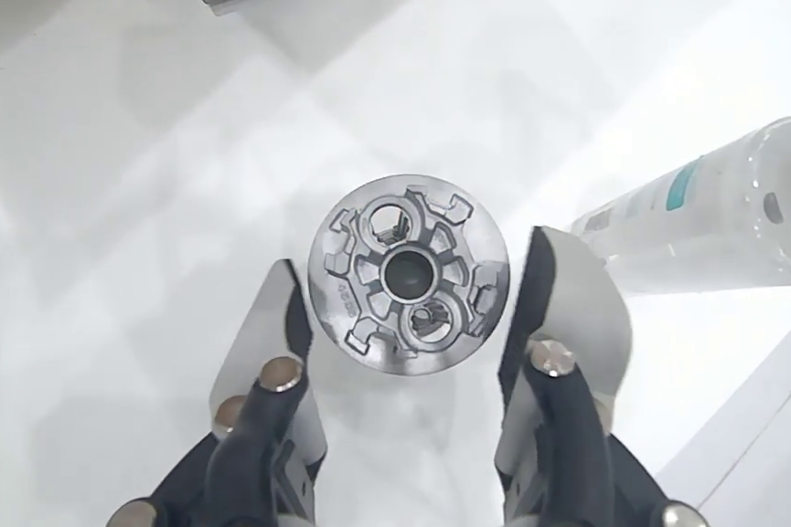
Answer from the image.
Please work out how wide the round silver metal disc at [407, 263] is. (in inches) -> 2.1 inches
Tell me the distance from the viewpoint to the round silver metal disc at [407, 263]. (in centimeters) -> 11.7 centimeters
